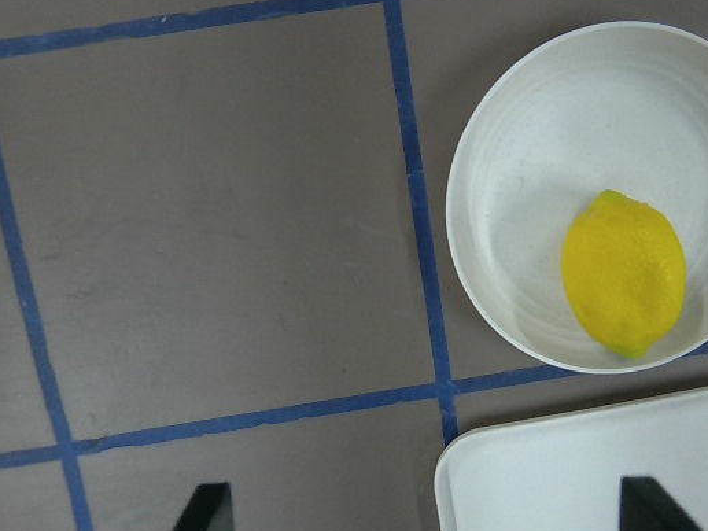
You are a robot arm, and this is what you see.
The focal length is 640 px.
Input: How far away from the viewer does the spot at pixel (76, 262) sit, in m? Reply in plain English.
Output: Looking through the camera, the spot at pixel (76, 262) is about 0.383 meters away.
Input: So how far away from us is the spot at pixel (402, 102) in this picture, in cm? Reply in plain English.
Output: From where the picture was taken, the spot at pixel (402, 102) is about 37.0 centimeters away.
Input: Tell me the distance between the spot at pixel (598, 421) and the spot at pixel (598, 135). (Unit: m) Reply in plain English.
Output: The estimated distance from the spot at pixel (598, 135) to the spot at pixel (598, 421) is 0.181 meters.
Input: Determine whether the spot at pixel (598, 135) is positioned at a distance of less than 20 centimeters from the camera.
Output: No
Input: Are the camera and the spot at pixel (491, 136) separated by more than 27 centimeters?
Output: Yes
